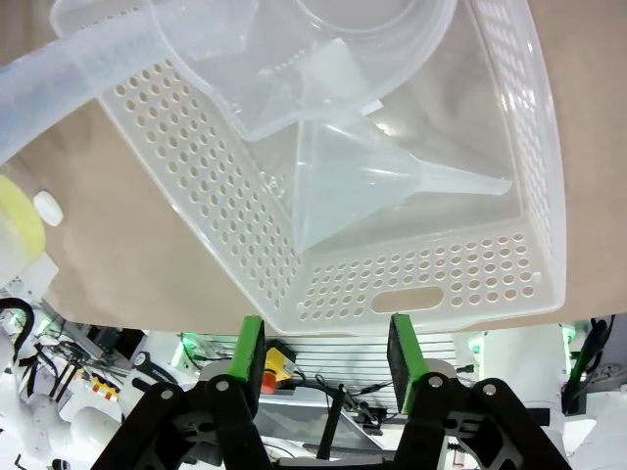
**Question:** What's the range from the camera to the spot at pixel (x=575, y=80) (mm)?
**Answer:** 158

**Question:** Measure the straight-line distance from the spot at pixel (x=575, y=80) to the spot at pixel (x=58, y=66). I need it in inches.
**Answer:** 10.3

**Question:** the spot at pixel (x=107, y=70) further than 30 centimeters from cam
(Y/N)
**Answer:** N

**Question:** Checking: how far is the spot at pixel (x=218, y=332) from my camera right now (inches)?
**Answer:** 18.9

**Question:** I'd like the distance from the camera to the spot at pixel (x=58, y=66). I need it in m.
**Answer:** 0.095

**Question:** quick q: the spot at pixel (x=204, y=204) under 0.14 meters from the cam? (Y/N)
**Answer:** N

